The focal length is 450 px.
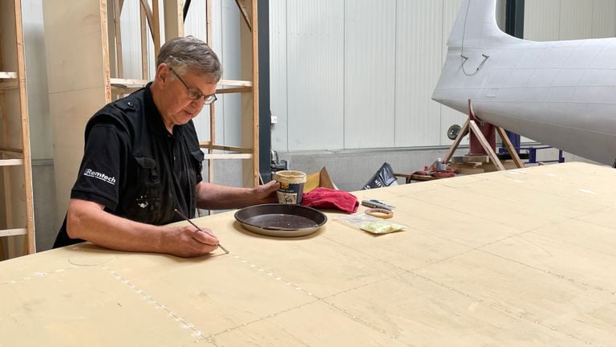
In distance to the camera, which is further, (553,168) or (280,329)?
(553,168)

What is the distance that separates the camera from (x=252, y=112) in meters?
3.25

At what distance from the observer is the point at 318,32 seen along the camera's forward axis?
556cm

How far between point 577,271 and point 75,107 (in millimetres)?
2762

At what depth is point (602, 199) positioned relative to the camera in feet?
7.17

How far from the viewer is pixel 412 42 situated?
6359 mm

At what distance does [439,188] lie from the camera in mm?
2340

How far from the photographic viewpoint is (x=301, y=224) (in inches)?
63.6

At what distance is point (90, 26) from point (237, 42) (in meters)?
2.43

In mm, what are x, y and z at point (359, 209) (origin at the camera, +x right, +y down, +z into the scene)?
(220, 152, 1893)

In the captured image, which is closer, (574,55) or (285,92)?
(574,55)

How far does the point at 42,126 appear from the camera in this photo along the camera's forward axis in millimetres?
3602

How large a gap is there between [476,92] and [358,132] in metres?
1.61

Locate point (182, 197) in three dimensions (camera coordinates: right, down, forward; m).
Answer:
(-0.54, 0.10, 1.90)

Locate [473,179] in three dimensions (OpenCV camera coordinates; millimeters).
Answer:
(969, 35, 2604)

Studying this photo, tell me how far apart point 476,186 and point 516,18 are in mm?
6070

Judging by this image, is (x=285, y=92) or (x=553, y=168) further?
(x=285, y=92)

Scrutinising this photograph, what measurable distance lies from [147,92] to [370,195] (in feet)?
3.60

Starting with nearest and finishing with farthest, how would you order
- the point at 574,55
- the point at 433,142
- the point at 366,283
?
the point at 366,283, the point at 574,55, the point at 433,142

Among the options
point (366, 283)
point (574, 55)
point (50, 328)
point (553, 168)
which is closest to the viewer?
point (50, 328)

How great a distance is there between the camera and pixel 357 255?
1333mm

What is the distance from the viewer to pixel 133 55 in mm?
4070

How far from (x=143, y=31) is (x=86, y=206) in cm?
278
